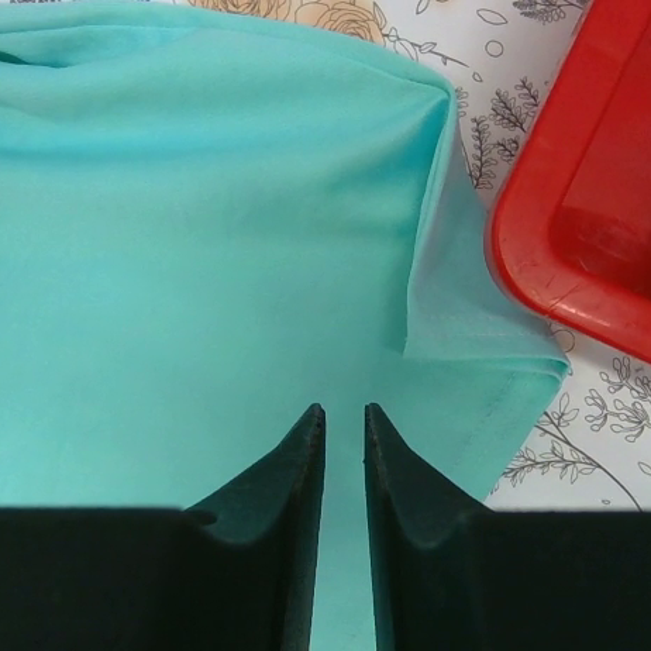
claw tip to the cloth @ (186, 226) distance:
0.109 meters
